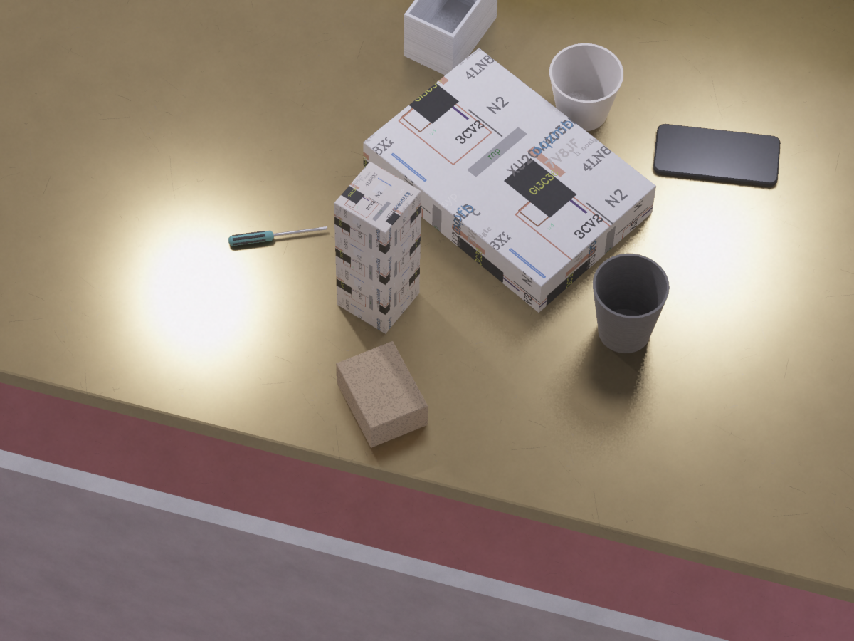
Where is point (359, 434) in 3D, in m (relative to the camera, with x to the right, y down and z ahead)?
(-0.077, 0.130, 2.971)

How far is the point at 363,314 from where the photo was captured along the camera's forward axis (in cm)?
303.9

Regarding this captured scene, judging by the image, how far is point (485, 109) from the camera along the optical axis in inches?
123.76

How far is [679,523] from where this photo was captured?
291.6 centimetres

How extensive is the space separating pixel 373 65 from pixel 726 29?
17.61 inches

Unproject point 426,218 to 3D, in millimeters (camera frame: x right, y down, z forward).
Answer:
(0, -122, 3121)

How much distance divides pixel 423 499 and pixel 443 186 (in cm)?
97.5

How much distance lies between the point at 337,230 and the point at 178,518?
0.39 metres

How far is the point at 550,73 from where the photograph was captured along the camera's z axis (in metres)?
3.15

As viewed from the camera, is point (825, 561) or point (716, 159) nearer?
point (825, 561)

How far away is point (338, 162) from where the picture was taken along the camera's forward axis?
3170 mm

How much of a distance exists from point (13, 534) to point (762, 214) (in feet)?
3.16

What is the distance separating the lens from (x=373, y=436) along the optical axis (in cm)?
294.3

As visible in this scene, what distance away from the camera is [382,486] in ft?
13.02

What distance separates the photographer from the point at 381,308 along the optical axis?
9.841ft

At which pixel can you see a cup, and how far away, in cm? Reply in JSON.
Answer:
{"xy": [586, 83], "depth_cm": 321.8}

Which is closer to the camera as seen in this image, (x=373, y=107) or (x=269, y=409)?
(x=269, y=409)
